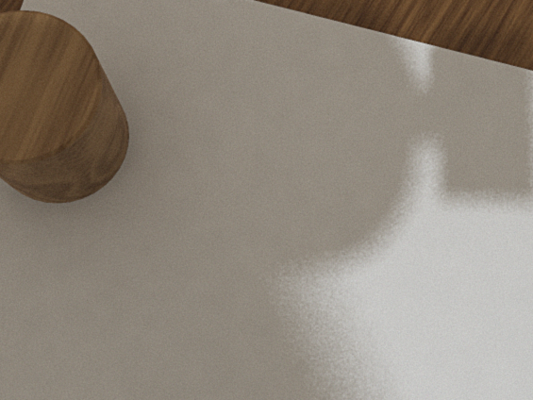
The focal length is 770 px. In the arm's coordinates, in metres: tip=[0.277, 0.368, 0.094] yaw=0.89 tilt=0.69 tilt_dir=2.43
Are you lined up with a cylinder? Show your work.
Cylinder: pixel (33, 106)
Going straight down, the gripper lands at: (232, 366)
Offset right in the picture ≈ -0.050 m
Offset up in the picture ≈ 0.060 m
Picture right, in the arm's axes = (cos(yaw), sin(yaw)) = (cos(0.89), sin(0.89)) = (0.629, 0.777)
Picture up, in the arm's axes = (-sin(yaw), cos(yaw)) = (-0.777, 0.629)
Move = offset right × picture right + offset up × picture up = -0.050 × (0.629, 0.777) + 0.060 × (-0.777, 0.629) = (-0.078, -0.001) m
Target = tip + move = (0.277, 0.368) + (-0.078, -0.001) = (0.199, 0.367) m
Length of the move = √((-0.078)² + (-0.001)²) = 0.078 m
Lined up (within 0.02 m)? 0.078 ≥ 0.02, so no
